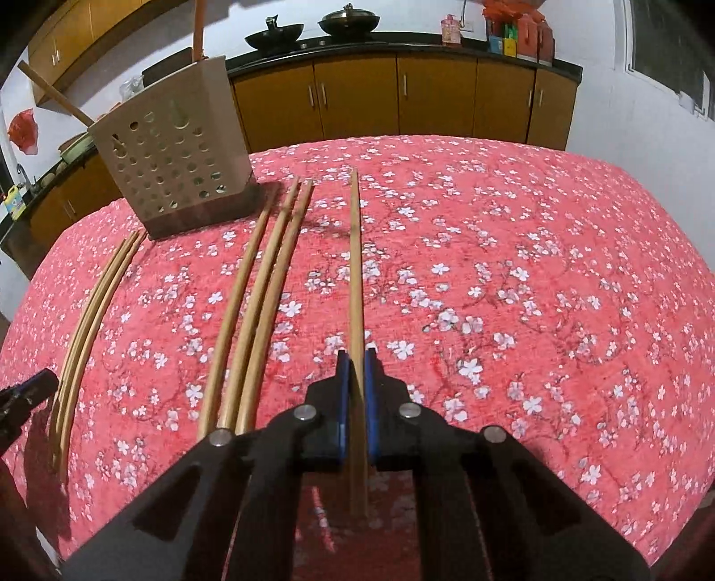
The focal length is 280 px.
What depth would a depth sensor at the camera report for point (336, 149)? In cm, please. Roughly is fine.
30

Depth reading at point (403, 191)? In cm, please. Roughly is fine.
23

the depth at point (170, 380)? In cm, please. Roughly is fine.
13

Point (552, 119) — depth? In cm, please. Roughly is fine.
109

I'd like the distance from the camera to point (312, 154). In cm, please. Roughly is fine.
30

Distance of point (442, 207) from the lens? In cm, please. Roughly is fine.
21

